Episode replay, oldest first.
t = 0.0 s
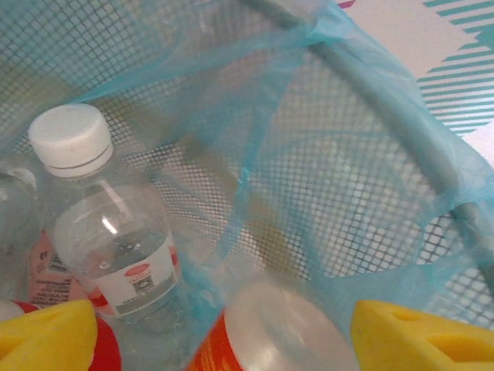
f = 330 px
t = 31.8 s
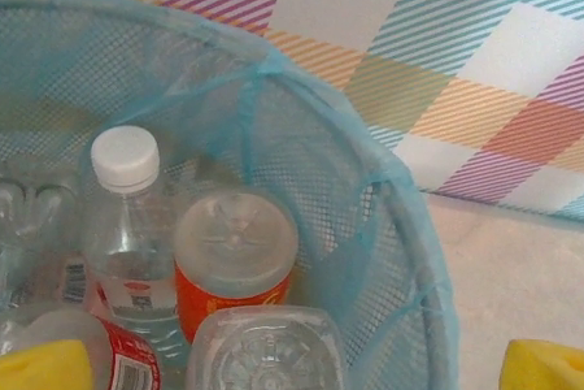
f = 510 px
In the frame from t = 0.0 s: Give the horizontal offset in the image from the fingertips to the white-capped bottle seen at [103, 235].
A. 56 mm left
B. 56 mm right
A
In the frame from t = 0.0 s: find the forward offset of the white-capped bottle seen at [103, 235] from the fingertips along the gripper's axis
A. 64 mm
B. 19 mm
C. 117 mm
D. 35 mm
A
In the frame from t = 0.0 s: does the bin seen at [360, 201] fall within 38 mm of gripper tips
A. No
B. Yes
A
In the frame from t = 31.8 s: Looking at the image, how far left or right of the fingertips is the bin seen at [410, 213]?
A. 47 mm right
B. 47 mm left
A
